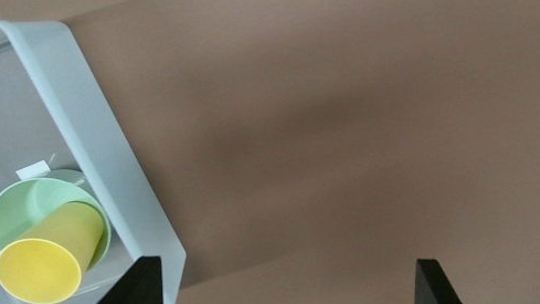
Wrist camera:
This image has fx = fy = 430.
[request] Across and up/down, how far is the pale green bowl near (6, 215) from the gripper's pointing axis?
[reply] left: 32 cm and down: 8 cm
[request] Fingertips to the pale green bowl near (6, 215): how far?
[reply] about 43 cm
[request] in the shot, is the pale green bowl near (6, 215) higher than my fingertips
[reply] yes
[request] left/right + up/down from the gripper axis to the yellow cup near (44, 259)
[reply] left: 23 cm and down: 9 cm
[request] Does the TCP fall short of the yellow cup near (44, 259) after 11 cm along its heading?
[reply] yes
